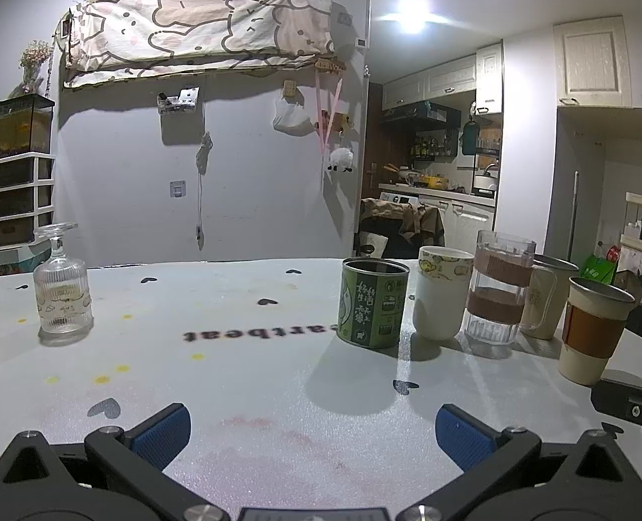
Input: Tell me if pixel (83, 130) is nearer to the camera than 48 cm.
Output: No.
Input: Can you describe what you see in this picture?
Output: A white table with several cups and a clear glass vessel sits in front of your gripper, with a grey wall and a kitchen area behind it.
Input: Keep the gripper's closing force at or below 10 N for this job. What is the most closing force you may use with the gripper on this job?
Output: The most closing force allowed is 10 N.
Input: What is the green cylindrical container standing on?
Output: The green container is standing on the white table with heart-shaped markings.
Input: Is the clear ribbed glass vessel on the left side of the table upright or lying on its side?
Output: Upright
